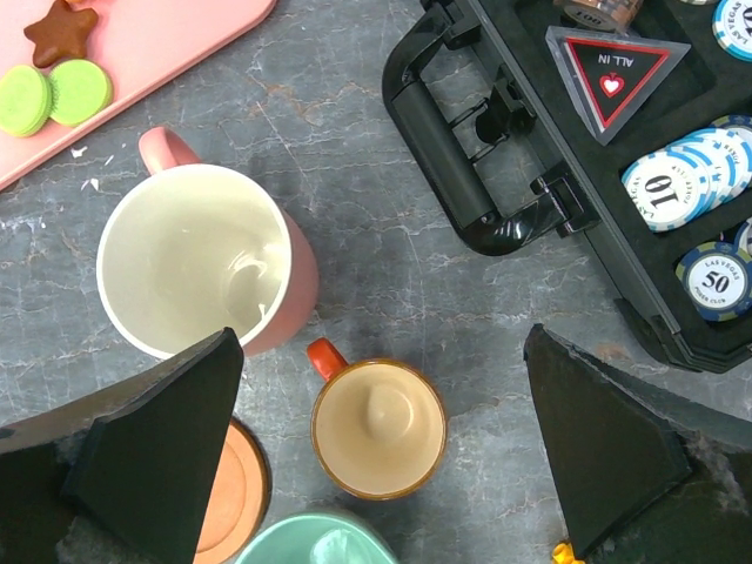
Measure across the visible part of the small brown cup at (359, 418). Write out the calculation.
Real span ≈ 6.3 cm
Edge pixels: (312, 421), (444, 414)
Apparent span = sqrt((444 - 312)^2 + (421 - 414)^2) = 132 px
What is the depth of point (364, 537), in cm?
22.7
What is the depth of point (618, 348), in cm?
28.8
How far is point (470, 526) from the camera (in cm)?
28.2
